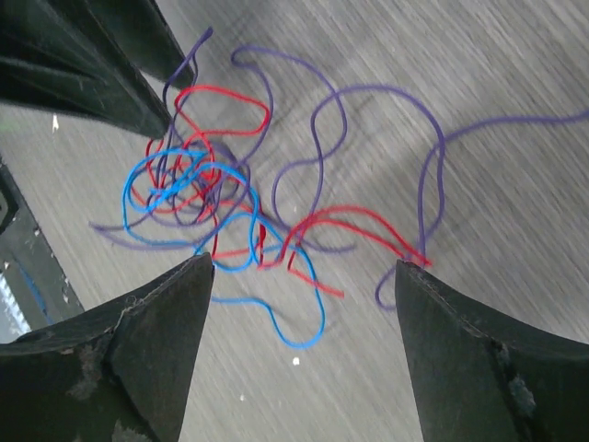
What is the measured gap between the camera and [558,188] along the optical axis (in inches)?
6.17

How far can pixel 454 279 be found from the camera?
0.611 ft

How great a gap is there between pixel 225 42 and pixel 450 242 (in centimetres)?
16.7

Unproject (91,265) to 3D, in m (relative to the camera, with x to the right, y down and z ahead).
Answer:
(-0.176, 0.039, 0.350)

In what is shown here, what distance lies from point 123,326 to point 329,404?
0.622 ft

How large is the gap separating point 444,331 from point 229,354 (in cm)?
21.3

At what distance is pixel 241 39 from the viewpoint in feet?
0.738

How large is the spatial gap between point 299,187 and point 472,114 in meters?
0.096

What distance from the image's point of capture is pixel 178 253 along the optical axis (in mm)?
288

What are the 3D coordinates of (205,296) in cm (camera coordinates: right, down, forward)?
(-3.2, 2.7, 14.4)

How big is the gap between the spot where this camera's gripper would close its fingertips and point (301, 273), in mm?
84

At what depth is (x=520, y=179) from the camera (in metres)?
0.163

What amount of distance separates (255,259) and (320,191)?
65 mm

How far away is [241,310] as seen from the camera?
0.265 m

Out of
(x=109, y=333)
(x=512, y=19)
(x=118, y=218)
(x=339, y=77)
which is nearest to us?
(x=109, y=333)

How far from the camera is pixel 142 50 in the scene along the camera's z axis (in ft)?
0.668

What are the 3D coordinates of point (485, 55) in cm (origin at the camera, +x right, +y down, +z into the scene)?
(8.0, -6.9, 16.2)

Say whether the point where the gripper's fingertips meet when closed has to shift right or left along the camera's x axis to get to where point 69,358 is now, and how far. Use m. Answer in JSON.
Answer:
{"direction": "left", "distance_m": 0.038}

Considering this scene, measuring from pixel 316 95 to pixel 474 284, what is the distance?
122mm

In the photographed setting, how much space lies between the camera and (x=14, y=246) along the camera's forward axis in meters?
0.416

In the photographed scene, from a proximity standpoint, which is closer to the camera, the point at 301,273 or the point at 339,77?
the point at 339,77

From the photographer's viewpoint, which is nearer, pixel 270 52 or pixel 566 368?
pixel 566 368

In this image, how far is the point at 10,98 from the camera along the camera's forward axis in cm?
17.3

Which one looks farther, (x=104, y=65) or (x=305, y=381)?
(x=305, y=381)

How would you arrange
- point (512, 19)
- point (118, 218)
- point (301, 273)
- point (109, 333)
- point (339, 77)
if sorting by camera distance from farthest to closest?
point (118, 218)
point (301, 273)
point (339, 77)
point (512, 19)
point (109, 333)

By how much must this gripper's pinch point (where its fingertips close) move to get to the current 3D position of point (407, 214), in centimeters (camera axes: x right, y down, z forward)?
(5.2, -2.1, 4.3)

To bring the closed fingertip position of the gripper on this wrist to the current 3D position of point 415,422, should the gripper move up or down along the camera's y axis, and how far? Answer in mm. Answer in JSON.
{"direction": "down", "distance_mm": 92}
